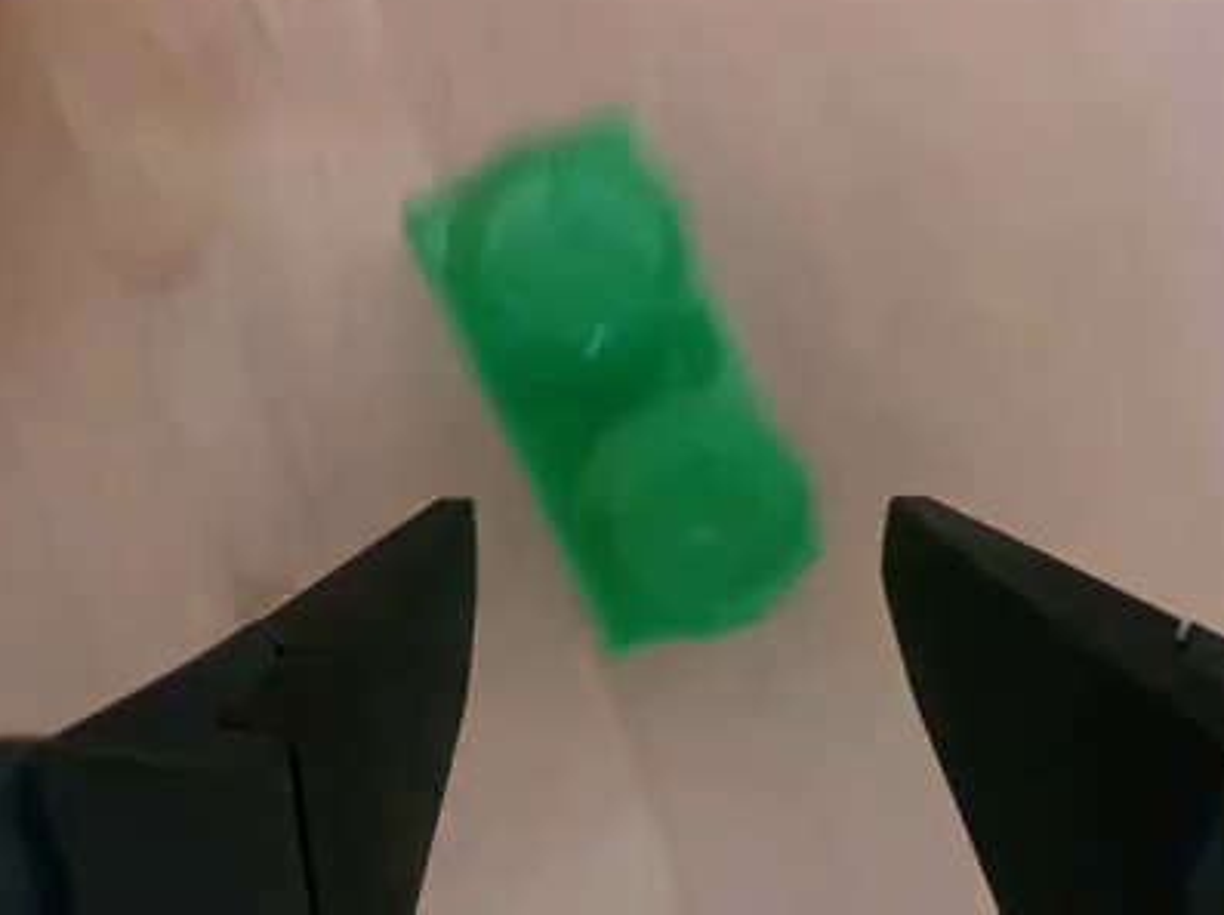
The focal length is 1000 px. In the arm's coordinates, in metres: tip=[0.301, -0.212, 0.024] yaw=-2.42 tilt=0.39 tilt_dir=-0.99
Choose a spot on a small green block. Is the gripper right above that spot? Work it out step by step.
Small green block: pixel (621, 383)
Spot straight below the gripper: (672, 522)
Offset right in the image ≈ -0.006 m
Offset up in the image ≈ 0.016 m
Image right, in the arm's axes = (cos(yaw), sin(yaw)) = (cos(-2.42), sin(-2.42)) = (-0.751, -0.661)
Image up, in the arm's axes = (-sin(yaw), cos(yaw)) = (0.661, -0.751)
Move = offset right × image right + offset up × image up = -0.006 × (-0.751, -0.661) + 0.016 × (0.661, -0.751) = (0.015, -0.008) m
New position = tip + move = (0.301, -0.212) + (0.015, -0.008) = (0.316, -0.220) m
Length of the move = √(0.015² + (-0.008)²) = 0.017 m
Lined up (within 0.02 m)? 0.017 < 0.02, so yes
